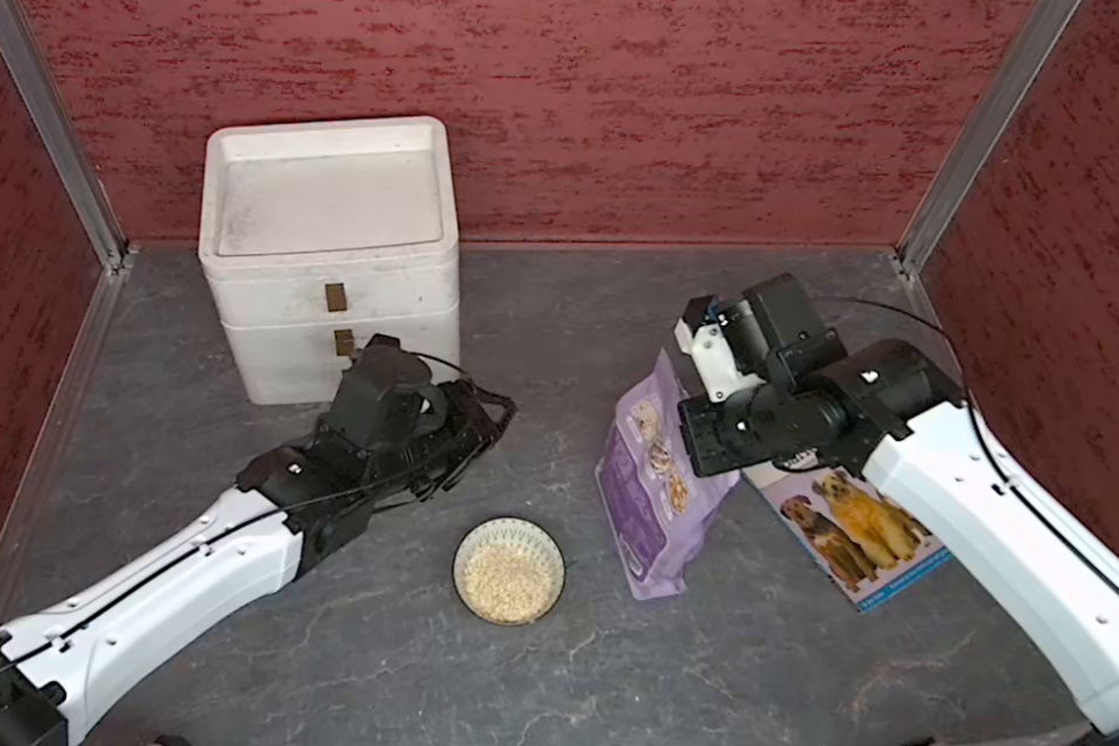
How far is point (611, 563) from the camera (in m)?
0.93
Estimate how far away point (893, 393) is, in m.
0.52
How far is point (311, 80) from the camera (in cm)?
104.9
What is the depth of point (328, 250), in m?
0.89
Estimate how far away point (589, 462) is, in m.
1.01
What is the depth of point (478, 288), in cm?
118.7
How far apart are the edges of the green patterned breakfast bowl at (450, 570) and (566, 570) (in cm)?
12.1
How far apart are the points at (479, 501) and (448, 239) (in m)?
0.31
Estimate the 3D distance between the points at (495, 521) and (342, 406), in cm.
33.8
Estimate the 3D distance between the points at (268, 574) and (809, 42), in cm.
86.9
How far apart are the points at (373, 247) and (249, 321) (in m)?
0.17
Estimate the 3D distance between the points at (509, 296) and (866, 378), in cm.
68.4
